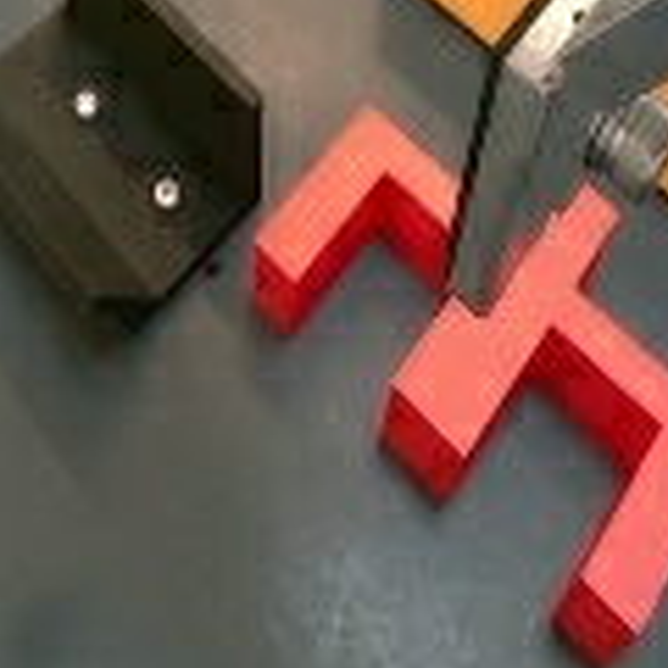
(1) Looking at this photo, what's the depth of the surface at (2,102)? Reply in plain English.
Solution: 355 mm, roughly.
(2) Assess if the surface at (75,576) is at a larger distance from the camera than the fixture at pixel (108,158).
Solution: No
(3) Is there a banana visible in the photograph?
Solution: No, there is no banana visible in the photograph.
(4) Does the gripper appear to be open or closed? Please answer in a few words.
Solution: It appears closed.
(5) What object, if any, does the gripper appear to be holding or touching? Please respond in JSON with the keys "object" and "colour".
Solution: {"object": "angular block-like piece", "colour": "red"}
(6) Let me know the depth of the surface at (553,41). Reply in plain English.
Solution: That's 114 mm.
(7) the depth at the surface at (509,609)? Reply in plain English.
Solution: I'd say 302 mm.
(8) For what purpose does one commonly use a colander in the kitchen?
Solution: A colander is commonly used to drain water from foods such as pasta or washed vegetables.
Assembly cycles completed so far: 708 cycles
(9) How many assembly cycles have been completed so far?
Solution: A total of 708 assembly cycles have been completed so far.
